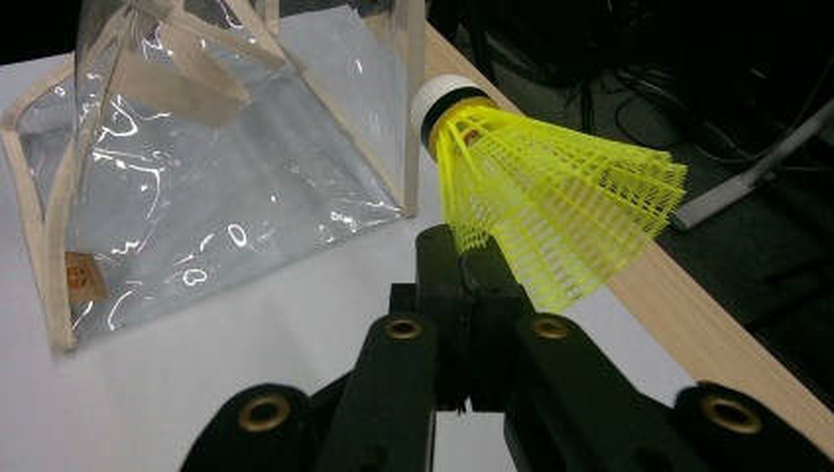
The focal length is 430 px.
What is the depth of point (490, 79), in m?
1.475
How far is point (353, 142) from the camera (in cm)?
38.2
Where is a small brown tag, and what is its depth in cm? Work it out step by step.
Position in the image: (85, 282)
Endpoints: (83, 255), (87, 300)
Span in the image = sqrt((87 - 83)^2 + (300 - 255)^2) = 45 px
Real span: about 2.8 cm
Depth = focal length * real span / span in the image = 430 * 2.8 / 45 = 26.8 cm
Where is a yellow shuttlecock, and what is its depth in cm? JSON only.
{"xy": [502, 150], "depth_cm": 10.8}
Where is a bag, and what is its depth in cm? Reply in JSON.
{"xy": [213, 142], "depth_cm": 36.0}
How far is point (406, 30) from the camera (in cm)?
22.8
